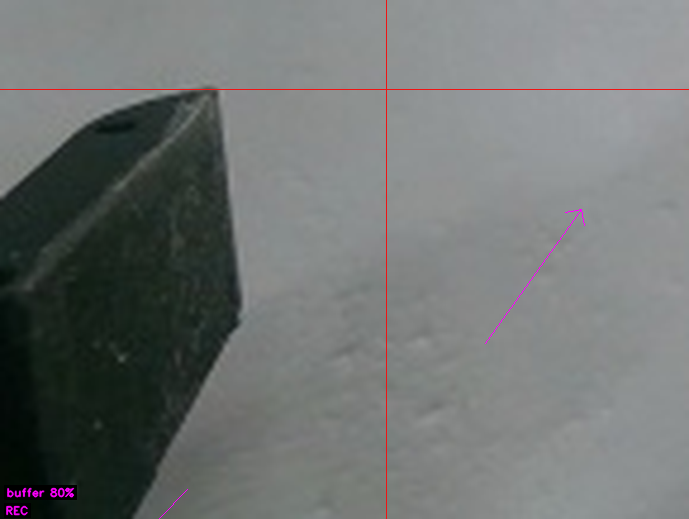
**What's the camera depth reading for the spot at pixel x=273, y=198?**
Close to 13.5 centimetres.

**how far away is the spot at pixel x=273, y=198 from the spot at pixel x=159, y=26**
My estimate is 2.9 centimetres.

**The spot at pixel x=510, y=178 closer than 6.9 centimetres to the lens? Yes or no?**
No

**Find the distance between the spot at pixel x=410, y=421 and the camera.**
Close to 12.5 centimetres.

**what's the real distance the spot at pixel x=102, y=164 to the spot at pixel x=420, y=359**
I'd say 5.1 centimetres.

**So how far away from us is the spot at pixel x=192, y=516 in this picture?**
The spot at pixel x=192, y=516 sits about 12.3 centimetres away.

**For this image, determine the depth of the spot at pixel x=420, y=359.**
The camera is 12.8 centimetres from the spot at pixel x=420, y=359.

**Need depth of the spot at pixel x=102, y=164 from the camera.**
Estimated at 9.1 centimetres.

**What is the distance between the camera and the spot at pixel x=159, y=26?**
Depth: 14.3 centimetres.

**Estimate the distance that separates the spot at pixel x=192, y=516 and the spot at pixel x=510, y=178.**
About 5.6 centimetres, straight-line.

